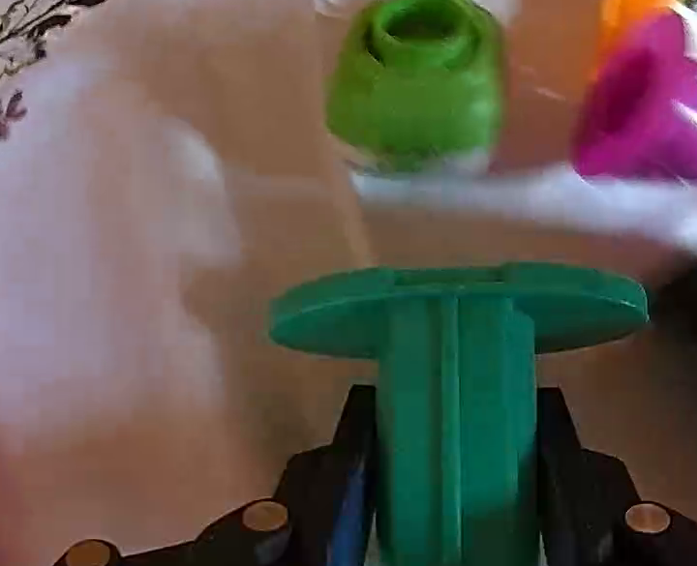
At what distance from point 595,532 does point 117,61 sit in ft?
0.722

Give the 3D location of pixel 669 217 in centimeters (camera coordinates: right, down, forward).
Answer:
(9.3, -1.9, 15.5)

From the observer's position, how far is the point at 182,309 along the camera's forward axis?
0.507 feet

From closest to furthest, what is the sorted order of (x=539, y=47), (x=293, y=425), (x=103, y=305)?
(x=293, y=425), (x=103, y=305), (x=539, y=47)

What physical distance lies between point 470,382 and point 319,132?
0.111 m

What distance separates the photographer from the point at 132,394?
14.4 cm

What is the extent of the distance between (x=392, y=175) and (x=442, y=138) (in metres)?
0.024

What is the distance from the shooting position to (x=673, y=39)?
13.8 centimetres

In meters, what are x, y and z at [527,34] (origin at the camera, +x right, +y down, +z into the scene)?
(0.063, -0.091, 0.197)

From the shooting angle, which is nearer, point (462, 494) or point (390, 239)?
point (462, 494)

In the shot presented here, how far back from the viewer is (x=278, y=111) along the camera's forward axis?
18.6 cm

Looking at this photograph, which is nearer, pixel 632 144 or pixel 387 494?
pixel 387 494

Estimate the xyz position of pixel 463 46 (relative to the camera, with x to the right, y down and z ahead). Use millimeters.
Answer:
(29, -63, 147)

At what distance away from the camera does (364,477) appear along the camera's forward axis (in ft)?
0.302

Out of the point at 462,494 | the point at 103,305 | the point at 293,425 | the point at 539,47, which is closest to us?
the point at 462,494

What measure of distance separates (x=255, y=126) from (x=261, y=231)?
0.041 meters

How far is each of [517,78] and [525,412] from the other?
0.438 feet

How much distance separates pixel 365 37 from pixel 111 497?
136 mm

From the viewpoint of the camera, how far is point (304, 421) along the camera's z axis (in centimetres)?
13.7

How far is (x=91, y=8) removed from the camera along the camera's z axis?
9.10 inches

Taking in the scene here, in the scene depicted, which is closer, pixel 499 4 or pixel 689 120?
pixel 689 120

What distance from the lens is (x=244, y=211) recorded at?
16.8cm

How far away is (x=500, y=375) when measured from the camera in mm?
92
